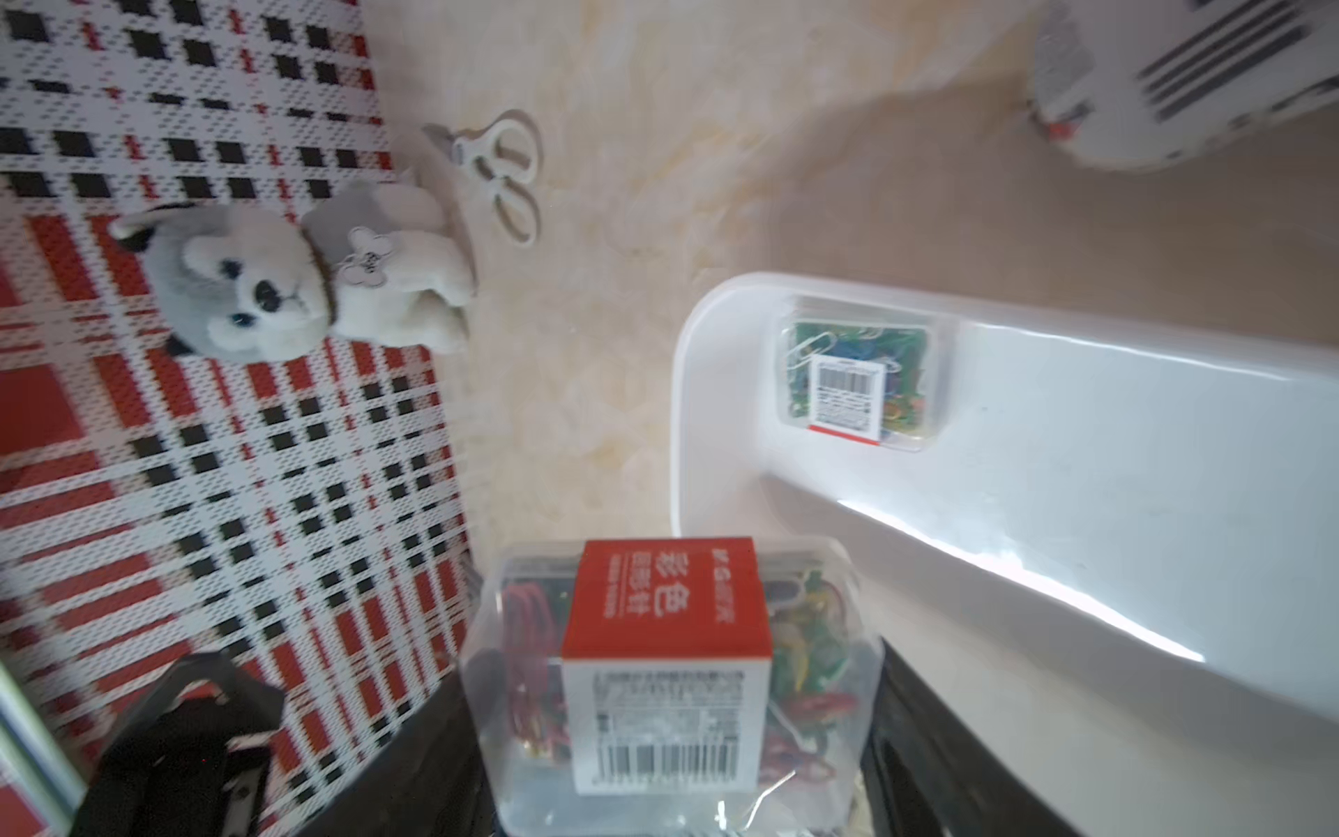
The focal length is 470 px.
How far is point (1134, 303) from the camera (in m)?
0.15
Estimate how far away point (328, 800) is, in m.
0.69
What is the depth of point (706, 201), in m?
0.26
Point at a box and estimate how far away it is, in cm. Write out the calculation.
Location: (690, 719)
Edges: (466, 691), (876, 683)
Size in pixels = √((876 - 466)² + (691 - 683)²) = 410 px
Physical size ≈ 6.4 cm
Depth = focal length × physical size / size in pixels = 470 × 6.4 / 410 = 7.3 cm
